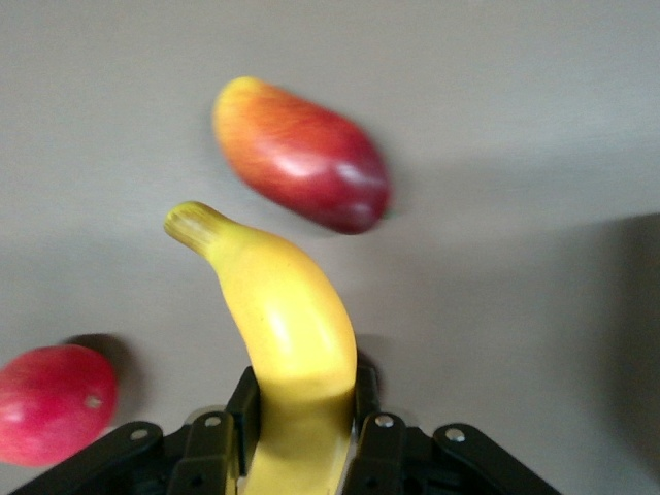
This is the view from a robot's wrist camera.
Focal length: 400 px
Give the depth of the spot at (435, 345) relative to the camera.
Depth: 29cm.
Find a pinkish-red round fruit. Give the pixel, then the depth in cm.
(52, 402), 24cm
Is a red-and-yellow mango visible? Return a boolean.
True
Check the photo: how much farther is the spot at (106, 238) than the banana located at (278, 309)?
15cm more distance.
